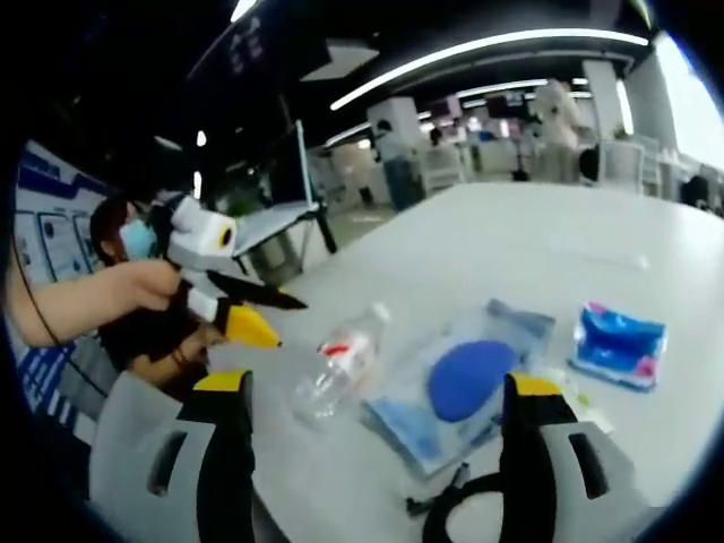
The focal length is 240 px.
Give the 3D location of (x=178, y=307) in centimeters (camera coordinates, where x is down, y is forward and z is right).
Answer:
(4.1, 20.3, -22.3)

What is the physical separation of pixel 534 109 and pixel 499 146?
1493mm

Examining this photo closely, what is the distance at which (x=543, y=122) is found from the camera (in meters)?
1.628

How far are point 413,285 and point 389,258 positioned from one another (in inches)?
5.64

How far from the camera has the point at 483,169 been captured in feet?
11.549

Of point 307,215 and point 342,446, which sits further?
point 307,215

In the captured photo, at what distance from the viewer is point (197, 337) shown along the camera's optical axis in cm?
40.0

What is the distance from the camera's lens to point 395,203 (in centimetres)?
367.2

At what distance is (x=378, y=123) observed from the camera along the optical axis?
3.220m

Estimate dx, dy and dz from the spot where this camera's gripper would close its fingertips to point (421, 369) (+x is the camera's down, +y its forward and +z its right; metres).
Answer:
(0.055, 0.123, 0.041)

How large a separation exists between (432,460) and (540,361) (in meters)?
0.157

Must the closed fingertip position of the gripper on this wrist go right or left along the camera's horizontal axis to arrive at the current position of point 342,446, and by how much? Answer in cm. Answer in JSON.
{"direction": "left", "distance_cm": 4.4}

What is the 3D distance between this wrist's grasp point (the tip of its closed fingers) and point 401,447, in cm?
12.2

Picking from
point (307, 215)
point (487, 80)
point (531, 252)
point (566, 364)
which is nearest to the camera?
point (566, 364)

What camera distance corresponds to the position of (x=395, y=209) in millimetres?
3730

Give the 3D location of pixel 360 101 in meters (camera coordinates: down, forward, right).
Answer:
(-3.487, 4.037, -0.294)

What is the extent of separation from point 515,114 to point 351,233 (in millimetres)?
2863

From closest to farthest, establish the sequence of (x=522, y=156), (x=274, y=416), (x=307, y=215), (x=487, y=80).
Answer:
(x=274, y=416) < (x=307, y=215) < (x=522, y=156) < (x=487, y=80)

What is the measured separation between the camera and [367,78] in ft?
10.802

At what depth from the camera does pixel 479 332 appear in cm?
26.7

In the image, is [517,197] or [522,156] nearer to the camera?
[517,197]

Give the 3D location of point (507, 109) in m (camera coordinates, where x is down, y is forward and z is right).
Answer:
(-2.130, 2.266, 1.745)

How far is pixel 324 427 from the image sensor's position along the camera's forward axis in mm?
218

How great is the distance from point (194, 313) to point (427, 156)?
301.1 cm

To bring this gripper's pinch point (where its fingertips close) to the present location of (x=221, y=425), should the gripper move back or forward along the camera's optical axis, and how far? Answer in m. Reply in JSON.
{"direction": "back", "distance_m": 0.074}

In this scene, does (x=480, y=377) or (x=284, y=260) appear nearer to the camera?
(x=480, y=377)

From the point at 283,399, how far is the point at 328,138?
532.5 centimetres
